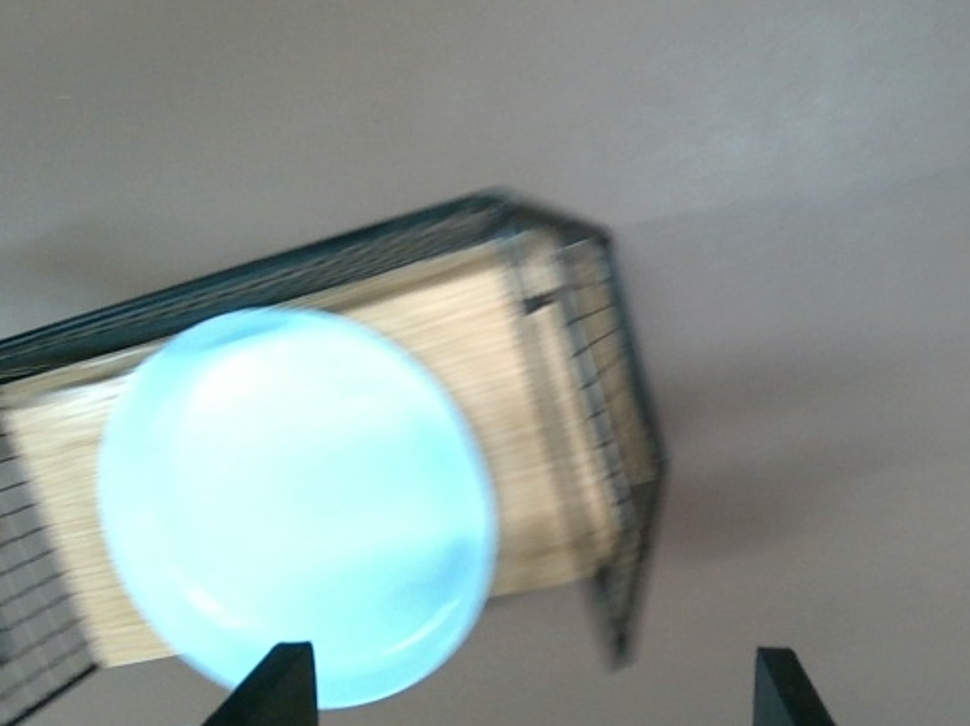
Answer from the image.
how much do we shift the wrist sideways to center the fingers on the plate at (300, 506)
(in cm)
12.3 cm to the left
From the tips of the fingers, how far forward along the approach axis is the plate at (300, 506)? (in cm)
18.4 cm
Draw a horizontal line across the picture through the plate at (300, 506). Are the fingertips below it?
yes
